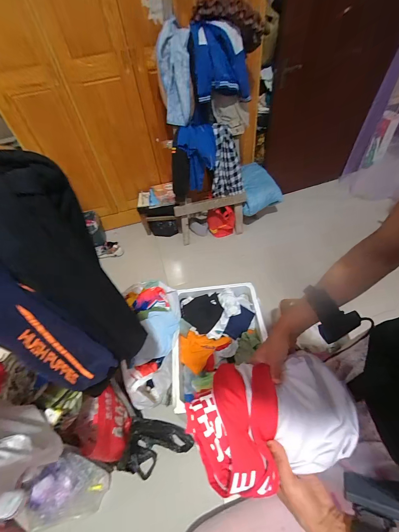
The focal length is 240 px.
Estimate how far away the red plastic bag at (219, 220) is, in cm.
178.1
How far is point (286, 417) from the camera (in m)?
0.34
